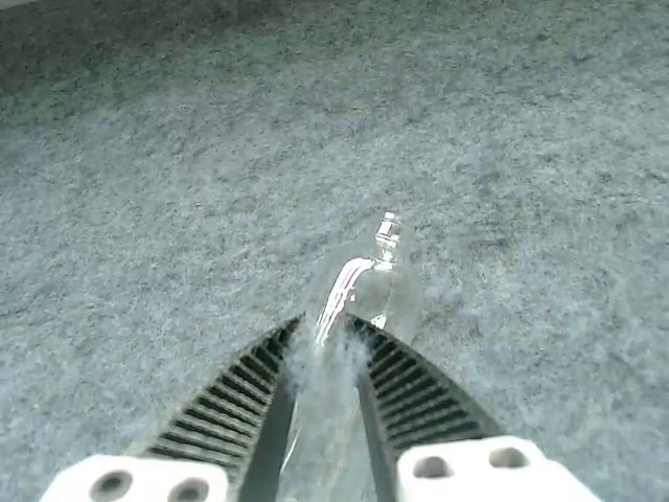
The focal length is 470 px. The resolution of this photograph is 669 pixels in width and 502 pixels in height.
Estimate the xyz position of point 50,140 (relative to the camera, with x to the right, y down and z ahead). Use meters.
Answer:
(-0.173, -0.066, 0.289)

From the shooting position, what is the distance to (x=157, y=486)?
7.3 centimetres

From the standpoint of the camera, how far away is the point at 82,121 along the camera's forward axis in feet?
0.96

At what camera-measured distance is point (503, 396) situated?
0.17 m

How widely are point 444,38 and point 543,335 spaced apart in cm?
18.7

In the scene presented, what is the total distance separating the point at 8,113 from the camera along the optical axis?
0.31 metres

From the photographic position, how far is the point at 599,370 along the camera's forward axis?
17.0cm

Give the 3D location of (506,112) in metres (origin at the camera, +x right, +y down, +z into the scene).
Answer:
(0.088, -0.070, 0.241)

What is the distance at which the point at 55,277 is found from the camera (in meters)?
0.23

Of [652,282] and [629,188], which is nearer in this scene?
[652,282]

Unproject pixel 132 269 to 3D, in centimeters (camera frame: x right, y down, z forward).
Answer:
(-9.7, 1.0, 22.7)

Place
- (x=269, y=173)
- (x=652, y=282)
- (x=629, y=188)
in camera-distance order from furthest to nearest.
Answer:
(x=269, y=173)
(x=629, y=188)
(x=652, y=282)

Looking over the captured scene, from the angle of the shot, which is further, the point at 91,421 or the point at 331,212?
the point at 331,212

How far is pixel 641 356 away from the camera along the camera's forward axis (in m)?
0.17

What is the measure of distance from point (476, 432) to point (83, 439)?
0.16 meters

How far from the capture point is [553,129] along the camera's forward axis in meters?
0.23

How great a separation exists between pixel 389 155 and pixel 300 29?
0.416ft

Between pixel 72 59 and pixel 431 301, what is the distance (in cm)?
30.7

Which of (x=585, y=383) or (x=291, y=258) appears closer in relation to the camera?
(x=585, y=383)

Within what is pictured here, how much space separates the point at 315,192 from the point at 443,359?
0.10m

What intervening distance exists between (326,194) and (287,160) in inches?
1.28

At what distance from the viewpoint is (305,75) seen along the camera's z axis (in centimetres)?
28.2

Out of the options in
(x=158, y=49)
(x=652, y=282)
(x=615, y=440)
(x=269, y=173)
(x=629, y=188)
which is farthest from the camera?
(x=158, y=49)
